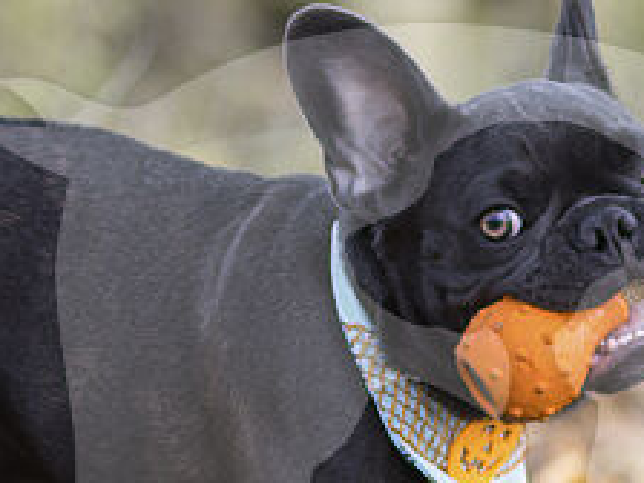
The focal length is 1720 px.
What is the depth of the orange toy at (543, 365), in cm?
271.3
